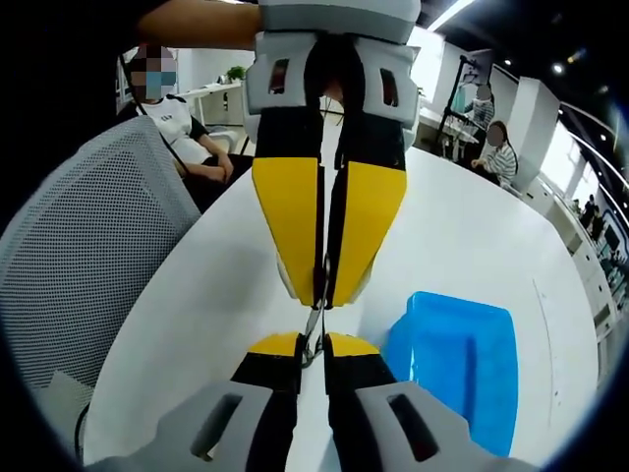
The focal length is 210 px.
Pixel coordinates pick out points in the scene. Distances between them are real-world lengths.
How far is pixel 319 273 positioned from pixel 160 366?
0.543ft

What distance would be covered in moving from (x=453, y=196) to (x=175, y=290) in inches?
19.58

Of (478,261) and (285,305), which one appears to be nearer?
(285,305)

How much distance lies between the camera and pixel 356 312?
0.575ft

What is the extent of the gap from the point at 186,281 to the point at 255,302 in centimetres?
7.5

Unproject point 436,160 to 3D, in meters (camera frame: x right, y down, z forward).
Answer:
(0.362, -0.237, 0.512)

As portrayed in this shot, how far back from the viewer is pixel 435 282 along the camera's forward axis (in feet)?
0.68

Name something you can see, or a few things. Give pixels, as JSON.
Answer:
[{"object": "tweezers", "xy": [312, 325]}]

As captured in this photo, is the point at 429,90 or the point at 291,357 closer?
the point at 291,357

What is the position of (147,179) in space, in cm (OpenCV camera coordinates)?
(-19.3, -7.0, 17.4)

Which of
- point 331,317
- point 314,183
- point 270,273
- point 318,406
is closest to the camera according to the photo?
point 314,183

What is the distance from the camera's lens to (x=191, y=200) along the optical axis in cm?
23.3

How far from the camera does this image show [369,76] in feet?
0.22

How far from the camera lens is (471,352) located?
0.465ft

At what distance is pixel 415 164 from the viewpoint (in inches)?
17.56

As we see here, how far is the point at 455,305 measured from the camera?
0.13 metres

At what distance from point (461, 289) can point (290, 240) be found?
0.24 meters

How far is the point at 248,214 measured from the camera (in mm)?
248
